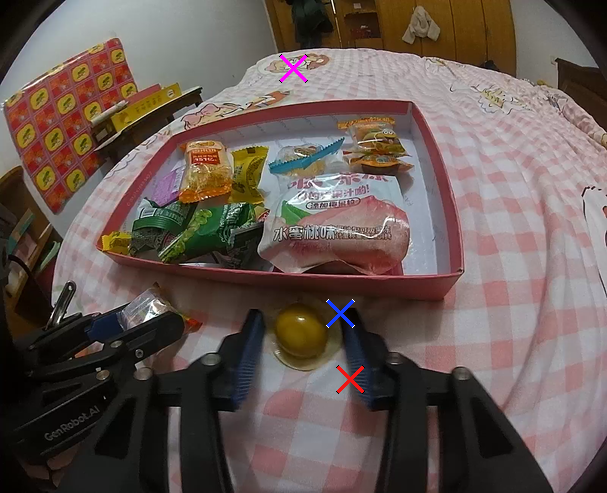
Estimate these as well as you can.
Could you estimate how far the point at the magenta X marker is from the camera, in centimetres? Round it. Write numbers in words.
Seventy centimetres.
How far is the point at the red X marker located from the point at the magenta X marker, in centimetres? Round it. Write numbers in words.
One hundred centimetres.
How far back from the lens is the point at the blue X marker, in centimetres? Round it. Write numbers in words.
Twelve centimetres.
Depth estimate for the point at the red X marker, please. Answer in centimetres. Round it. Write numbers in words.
Ten centimetres.
